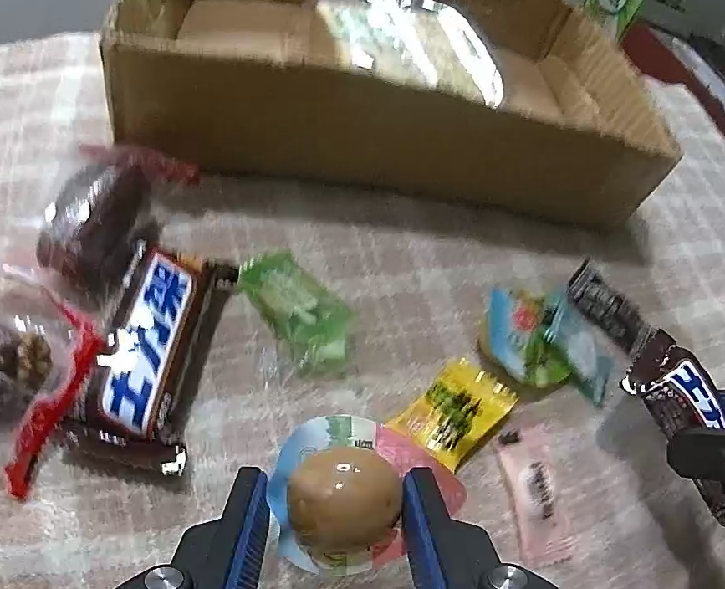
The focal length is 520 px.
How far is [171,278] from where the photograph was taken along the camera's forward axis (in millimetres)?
153

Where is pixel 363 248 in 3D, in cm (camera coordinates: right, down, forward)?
(0.0, -1.8, 20.4)

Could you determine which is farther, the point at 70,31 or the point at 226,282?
the point at 70,31

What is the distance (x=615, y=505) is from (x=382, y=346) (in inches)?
4.35

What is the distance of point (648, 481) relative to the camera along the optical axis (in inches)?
7.04

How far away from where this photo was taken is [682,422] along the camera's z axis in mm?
152

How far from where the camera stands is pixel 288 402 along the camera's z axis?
16.1 centimetres

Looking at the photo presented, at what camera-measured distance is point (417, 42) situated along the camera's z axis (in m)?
0.225

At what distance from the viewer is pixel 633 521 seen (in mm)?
168

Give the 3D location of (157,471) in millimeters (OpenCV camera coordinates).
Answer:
(-60, 51, 137)

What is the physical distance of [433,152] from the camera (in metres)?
0.200

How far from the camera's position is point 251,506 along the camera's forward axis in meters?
0.098

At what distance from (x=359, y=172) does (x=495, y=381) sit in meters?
0.099

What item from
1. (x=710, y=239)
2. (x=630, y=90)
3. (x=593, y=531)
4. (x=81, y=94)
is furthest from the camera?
(x=710, y=239)

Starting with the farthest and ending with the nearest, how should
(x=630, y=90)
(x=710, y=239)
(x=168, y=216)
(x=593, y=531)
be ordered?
1. (x=710, y=239)
2. (x=630, y=90)
3. (x=168, y=216)
4. (x=593, y=531)

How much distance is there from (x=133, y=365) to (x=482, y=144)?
14.9 cm

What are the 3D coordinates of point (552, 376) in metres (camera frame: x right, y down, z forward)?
(0.072, 0.030, 0.183)

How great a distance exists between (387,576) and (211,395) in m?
0.079

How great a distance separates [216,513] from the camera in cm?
13.5

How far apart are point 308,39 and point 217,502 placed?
242 millimetres

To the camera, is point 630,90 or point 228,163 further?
point 630,90

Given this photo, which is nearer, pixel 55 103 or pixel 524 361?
pixel 524 361

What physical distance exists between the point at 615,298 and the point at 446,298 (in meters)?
0.090
